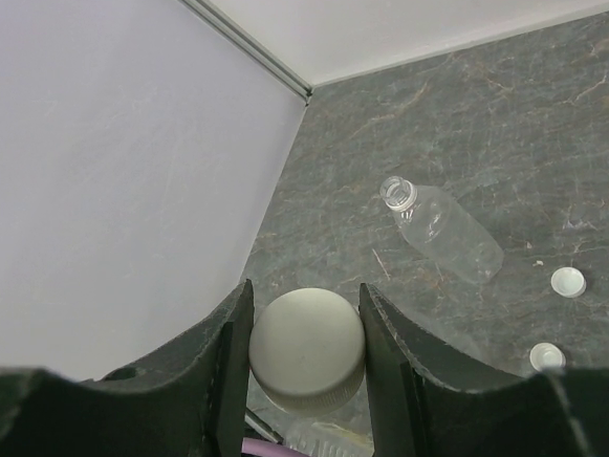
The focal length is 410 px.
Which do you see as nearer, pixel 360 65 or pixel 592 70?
pixel 592 70

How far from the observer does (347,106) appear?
34.27 inches

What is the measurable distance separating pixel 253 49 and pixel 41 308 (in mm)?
692

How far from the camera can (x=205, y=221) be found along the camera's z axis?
93.5 cm

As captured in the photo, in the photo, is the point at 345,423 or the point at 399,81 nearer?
the point at 345,423

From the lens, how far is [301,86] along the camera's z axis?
1039 mm

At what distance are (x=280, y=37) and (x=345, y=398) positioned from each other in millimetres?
913

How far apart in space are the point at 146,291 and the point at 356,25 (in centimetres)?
68.0

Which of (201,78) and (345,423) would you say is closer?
(345,423)

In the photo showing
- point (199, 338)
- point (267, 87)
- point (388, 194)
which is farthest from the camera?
point (267, 87)

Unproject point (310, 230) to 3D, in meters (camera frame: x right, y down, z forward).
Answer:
(0.012, 0.003, 0.799)

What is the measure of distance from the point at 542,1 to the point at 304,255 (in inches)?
21.54

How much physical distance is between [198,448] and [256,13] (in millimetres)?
926

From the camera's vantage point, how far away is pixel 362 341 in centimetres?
12.5

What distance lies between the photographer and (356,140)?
0.801 m

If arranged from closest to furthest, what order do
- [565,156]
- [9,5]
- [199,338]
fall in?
[199,338] < [565,156] < [9,5]

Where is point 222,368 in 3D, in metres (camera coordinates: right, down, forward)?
(-0.017, 0.030, 0.087)

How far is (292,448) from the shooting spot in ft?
2.034

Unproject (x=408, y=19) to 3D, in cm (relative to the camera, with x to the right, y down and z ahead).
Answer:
(18.1, -36.4, 71.1)

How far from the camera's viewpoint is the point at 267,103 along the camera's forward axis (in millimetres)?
1009

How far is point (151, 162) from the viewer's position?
0.850 metres

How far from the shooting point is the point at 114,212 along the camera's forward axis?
0.813 m

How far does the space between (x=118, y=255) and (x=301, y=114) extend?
1.841 feet
